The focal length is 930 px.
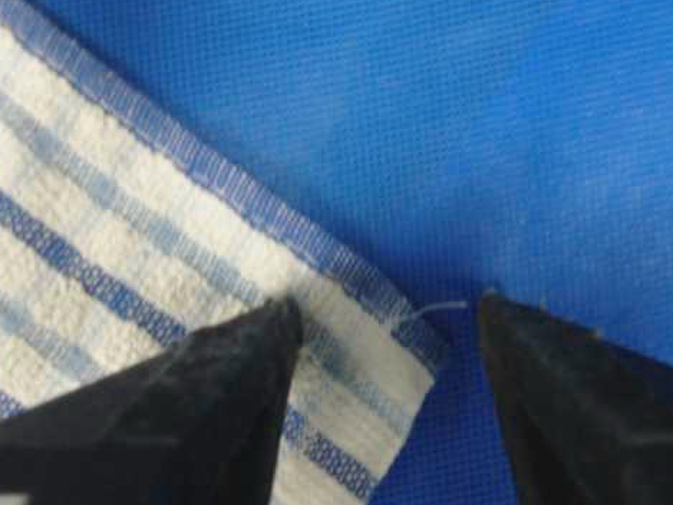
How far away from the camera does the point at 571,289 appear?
17.0 centimetres

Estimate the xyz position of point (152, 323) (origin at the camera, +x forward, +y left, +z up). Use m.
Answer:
(0.173, 0.034, -0.013)

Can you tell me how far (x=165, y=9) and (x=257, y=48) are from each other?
1.9cm

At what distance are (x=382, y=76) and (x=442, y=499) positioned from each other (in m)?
0.079

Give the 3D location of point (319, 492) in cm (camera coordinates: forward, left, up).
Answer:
(17.0, 0.3, -4.4)

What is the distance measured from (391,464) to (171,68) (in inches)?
3.33

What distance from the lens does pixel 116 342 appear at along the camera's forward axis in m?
0.174

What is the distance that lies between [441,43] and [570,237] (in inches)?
1.70

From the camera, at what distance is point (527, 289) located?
0.559 ft

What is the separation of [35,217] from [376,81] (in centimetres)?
6.8

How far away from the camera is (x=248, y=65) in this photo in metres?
0.177

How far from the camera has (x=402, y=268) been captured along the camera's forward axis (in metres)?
0.173

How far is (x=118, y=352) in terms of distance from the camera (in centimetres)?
17.4

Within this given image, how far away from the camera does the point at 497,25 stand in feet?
0.570

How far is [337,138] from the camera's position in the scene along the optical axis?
0.175 m

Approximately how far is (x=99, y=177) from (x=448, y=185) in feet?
0.212

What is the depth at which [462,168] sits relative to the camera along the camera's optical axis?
173 mm

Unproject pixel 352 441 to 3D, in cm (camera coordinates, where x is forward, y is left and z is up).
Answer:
(17.0, -0.3, -3.5)
